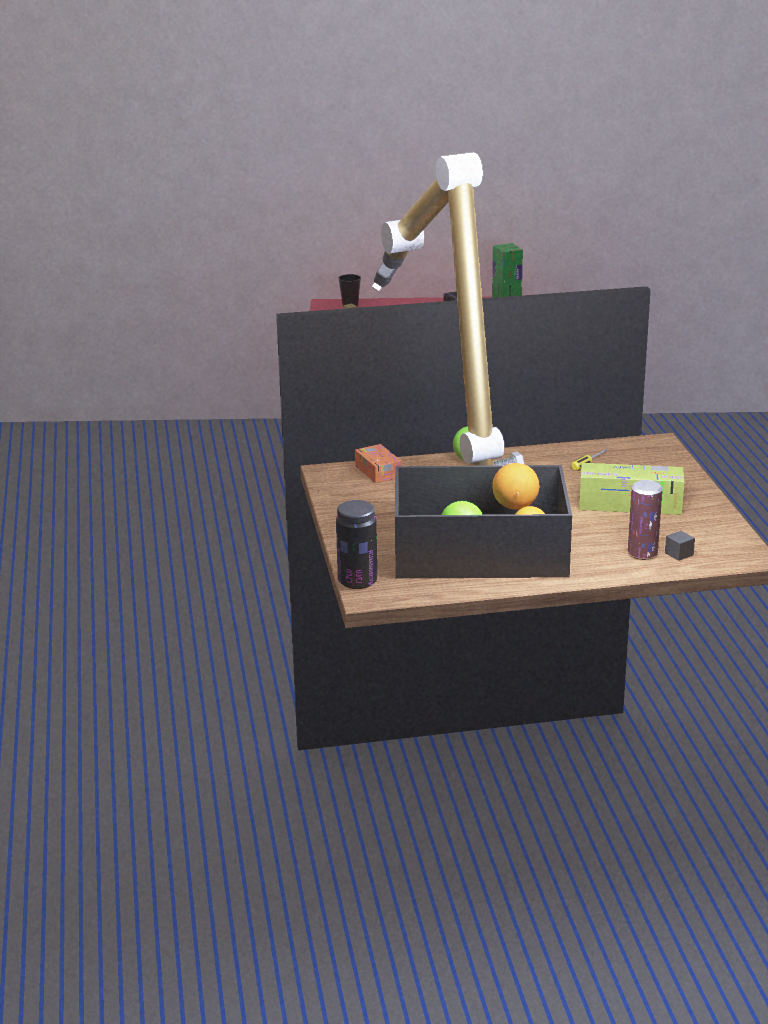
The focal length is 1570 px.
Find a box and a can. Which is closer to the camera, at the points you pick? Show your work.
Box: pixel (377, 463), depth ≈ 304.9 cm
Can: pixel (644, 519), depth ≈ 272.6 cm
Depths: 272.6 < 304.9
Closer to the camera: can
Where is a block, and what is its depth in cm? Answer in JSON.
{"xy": [679, 545], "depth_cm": 274.6}
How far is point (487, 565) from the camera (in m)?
2.705
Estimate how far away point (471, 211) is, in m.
2.774
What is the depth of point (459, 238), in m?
2.782
